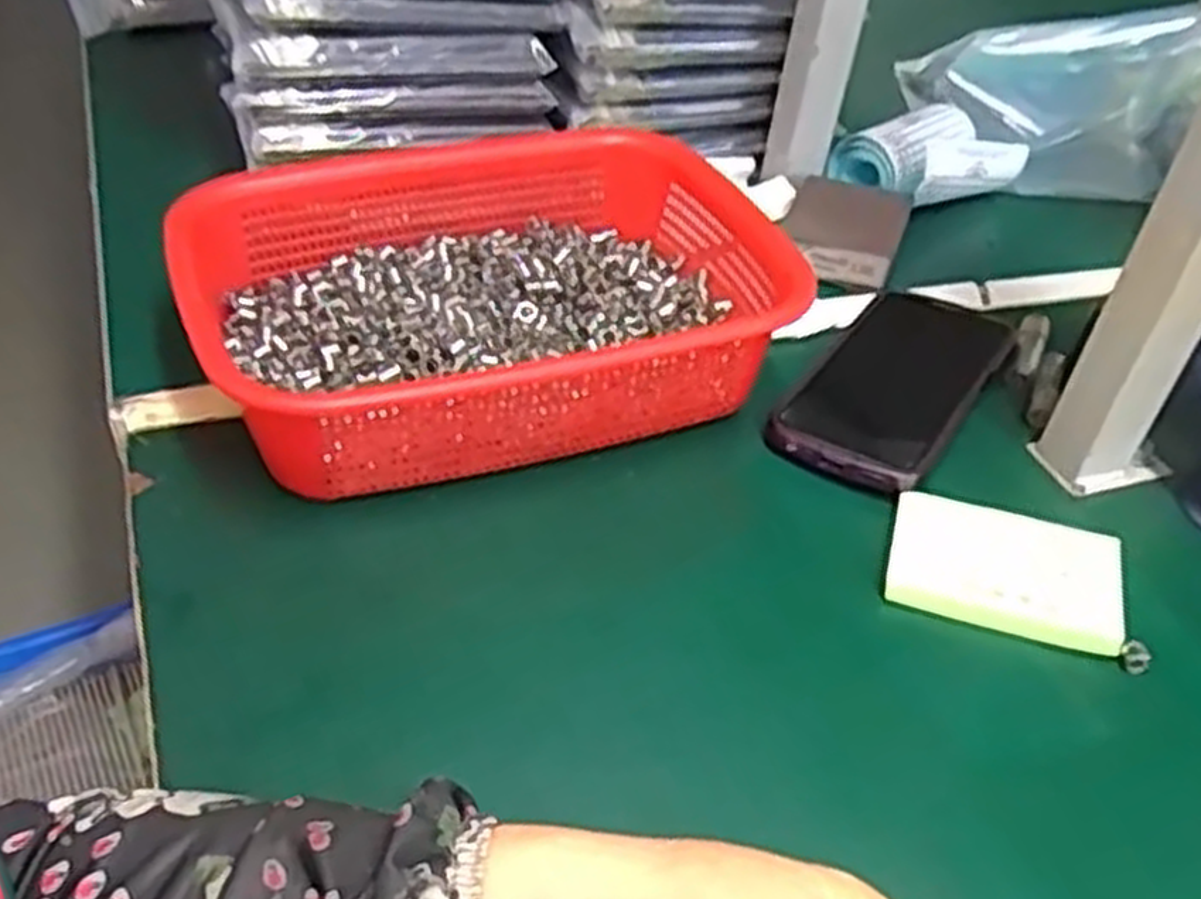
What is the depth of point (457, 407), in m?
0.51
